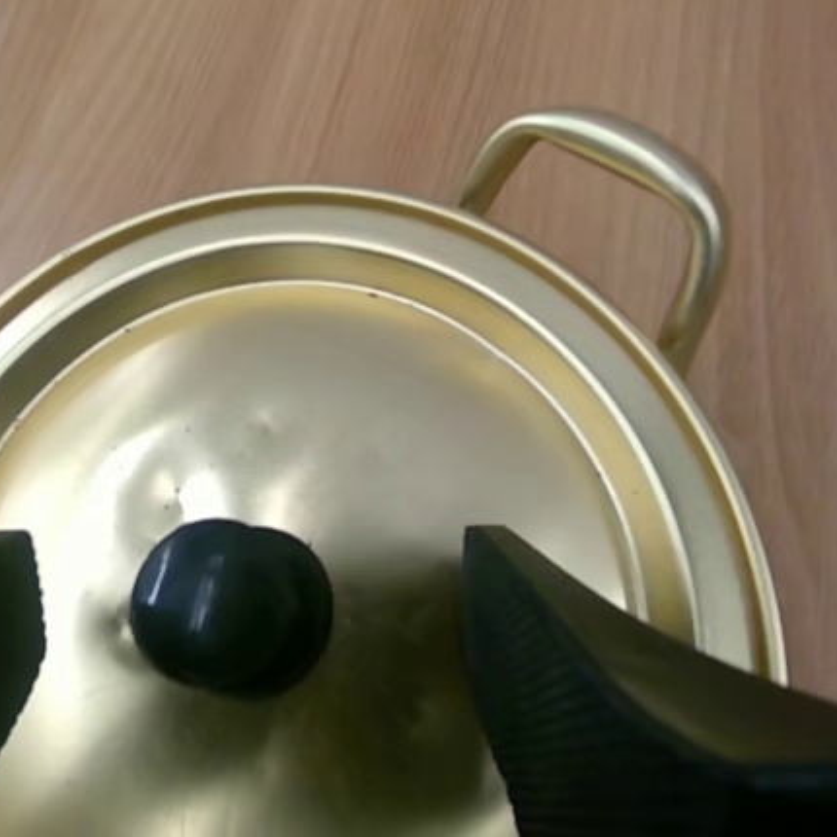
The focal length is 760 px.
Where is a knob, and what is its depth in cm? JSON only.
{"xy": [232, 604], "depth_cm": 10.6}
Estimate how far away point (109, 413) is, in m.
0.15
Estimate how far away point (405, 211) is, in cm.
15.2
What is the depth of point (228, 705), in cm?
12.6
